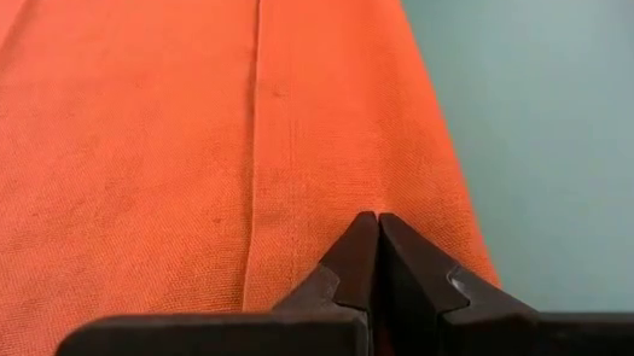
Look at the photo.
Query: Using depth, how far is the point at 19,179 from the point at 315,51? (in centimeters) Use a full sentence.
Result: Measured in 3D, the distance from the point at 19,179 to the point at 315,51 is 11.3 cm.
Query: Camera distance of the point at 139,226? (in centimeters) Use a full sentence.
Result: From where the picture was taken, the point at 139,226 is about 12.6 cm away.
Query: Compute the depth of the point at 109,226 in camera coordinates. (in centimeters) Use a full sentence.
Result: Along the camera's viewing axis, the point at 109,226 is 12.7 cm out.
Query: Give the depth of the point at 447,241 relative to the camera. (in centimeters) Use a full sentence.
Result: The scene depth at the point at 447,241 is 11.1 cm.
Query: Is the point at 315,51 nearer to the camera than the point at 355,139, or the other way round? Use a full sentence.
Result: From the camera's viewpoint, the closer of the point at 355,139 and the point at 315,51 is the point at 355,139.
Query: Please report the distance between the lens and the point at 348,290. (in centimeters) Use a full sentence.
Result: The depth of the point at 348,290 is 6.5 cm.
